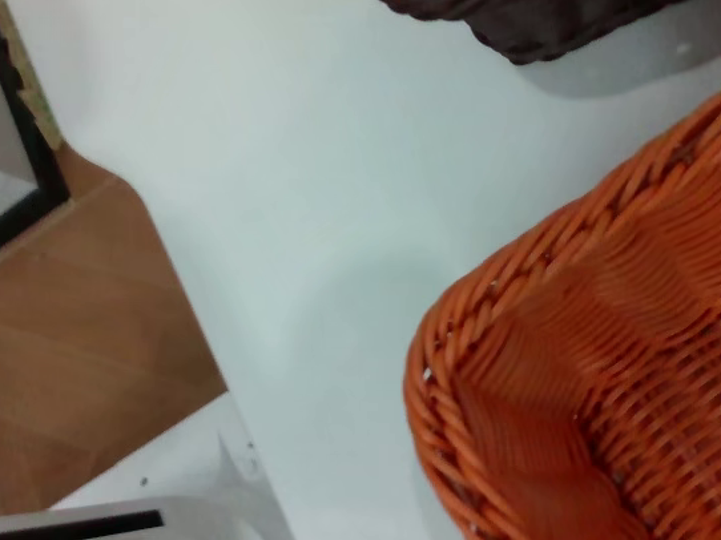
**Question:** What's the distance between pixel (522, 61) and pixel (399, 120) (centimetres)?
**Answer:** 5.5 cm

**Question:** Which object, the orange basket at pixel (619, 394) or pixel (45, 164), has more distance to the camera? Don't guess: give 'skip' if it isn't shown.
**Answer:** Pixel (45, 164)

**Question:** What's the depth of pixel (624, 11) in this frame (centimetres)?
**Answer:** 28.7 cm

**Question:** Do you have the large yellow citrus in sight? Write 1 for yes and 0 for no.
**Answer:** 0

